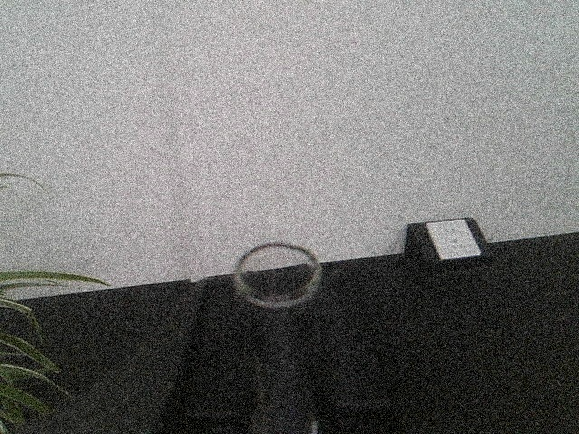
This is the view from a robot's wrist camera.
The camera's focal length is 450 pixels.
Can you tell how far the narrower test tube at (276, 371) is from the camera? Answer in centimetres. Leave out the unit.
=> 9.0
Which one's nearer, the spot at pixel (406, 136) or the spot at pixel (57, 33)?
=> spot at pixel (57, 33)
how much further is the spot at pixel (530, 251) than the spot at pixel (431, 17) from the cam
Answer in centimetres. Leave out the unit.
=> 15.8
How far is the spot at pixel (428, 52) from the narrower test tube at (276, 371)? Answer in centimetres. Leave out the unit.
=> 81.3
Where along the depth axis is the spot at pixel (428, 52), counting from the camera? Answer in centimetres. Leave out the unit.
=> 80.0
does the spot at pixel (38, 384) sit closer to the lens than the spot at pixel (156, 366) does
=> Nope.
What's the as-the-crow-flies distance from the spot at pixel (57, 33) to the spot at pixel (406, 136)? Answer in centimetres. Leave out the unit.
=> 61.1
